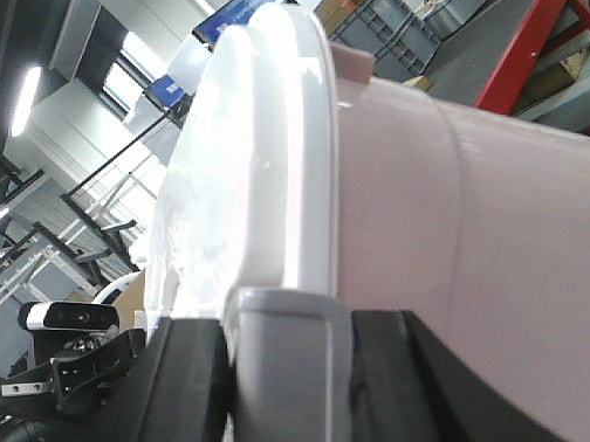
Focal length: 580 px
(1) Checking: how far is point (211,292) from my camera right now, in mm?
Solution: about 118 millimeters
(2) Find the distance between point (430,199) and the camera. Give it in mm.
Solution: about 118 millimeters
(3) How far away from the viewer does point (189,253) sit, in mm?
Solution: about 148 millimeters
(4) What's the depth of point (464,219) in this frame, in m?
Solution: about 0.119 meters
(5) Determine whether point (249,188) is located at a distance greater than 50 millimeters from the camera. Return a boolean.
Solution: true
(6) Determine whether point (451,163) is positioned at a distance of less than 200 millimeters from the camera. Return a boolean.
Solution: true
